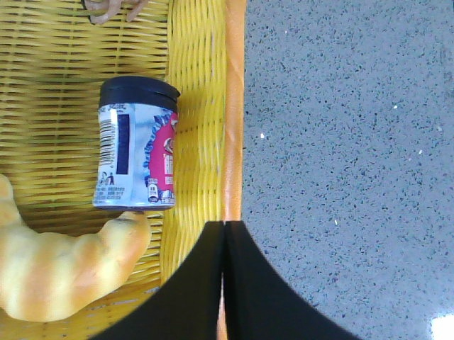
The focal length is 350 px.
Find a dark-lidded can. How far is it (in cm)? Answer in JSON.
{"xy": [138, 151], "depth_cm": 20.4}
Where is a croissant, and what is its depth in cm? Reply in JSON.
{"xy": [57, 269], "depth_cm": 19.4}
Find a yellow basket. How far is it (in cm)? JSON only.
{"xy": [234, 106], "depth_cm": 20.7}
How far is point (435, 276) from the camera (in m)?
0.30
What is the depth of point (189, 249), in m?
0.22
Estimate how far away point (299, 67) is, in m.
0.29
